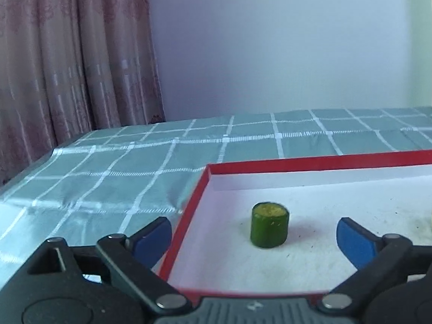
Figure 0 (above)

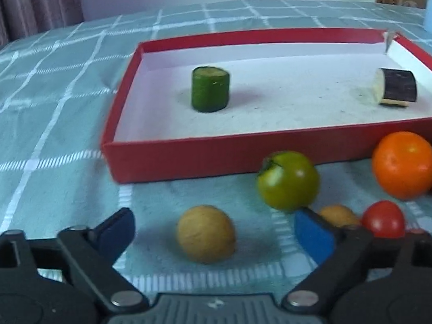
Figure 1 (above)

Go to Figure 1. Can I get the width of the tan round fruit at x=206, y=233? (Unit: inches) About 1.1 inches.
